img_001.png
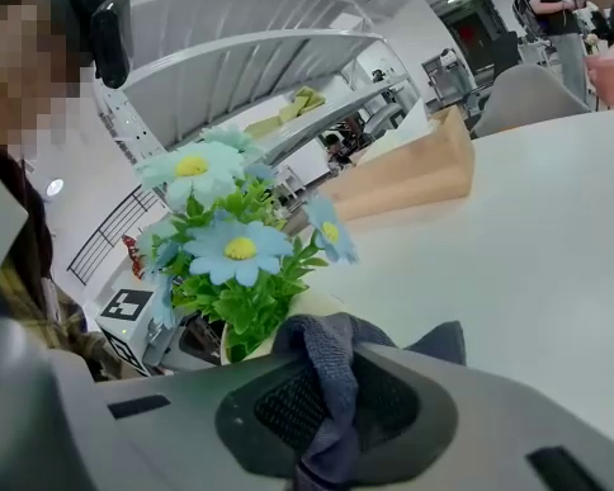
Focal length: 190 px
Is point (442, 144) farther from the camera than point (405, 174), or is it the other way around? point (405, 174)
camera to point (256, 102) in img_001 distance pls around 1141 mm
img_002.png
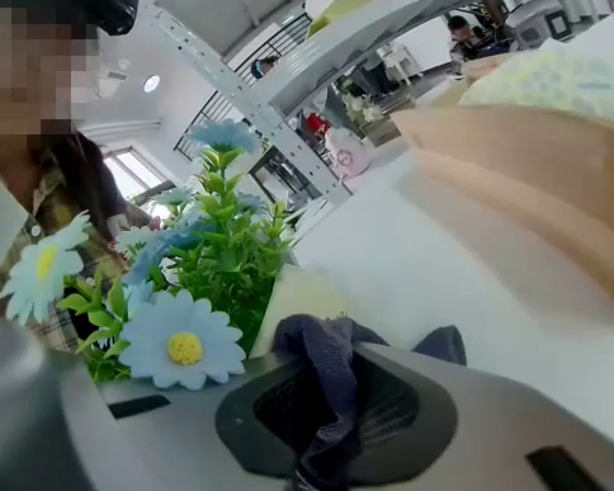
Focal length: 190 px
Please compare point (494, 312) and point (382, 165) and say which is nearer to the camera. point (494, 312)
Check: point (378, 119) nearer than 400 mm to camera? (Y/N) N
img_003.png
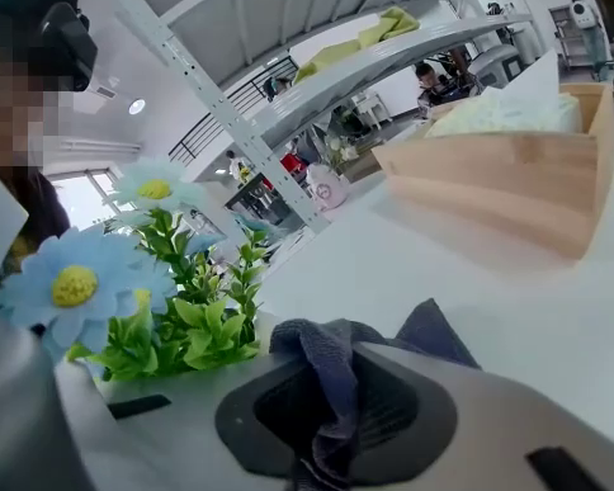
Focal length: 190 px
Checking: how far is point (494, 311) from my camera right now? around 80 mm
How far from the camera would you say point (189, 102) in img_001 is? around 698 mm
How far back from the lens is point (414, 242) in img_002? around 161 mm
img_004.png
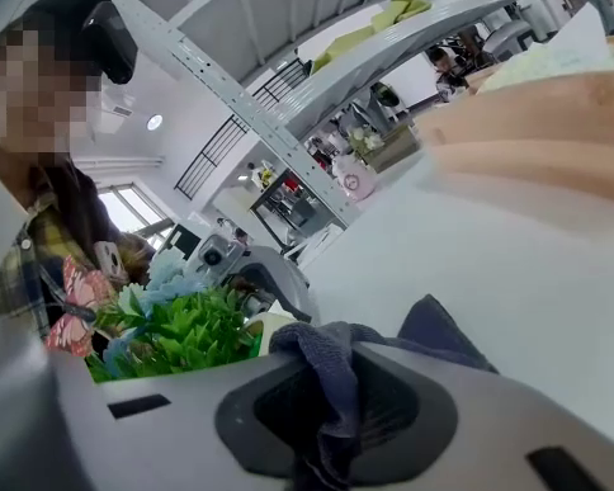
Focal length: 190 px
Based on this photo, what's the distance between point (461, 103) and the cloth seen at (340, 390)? around 222 mm
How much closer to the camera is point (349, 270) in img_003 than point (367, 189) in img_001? 50 mm
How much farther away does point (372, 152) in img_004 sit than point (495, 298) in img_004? around 583 mm
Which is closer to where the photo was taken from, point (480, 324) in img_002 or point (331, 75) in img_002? point (480, 324) in img_002
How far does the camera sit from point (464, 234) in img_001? around 142 mm
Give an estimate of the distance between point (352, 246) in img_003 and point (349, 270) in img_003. around 46 mm
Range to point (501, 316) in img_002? around 72 mm
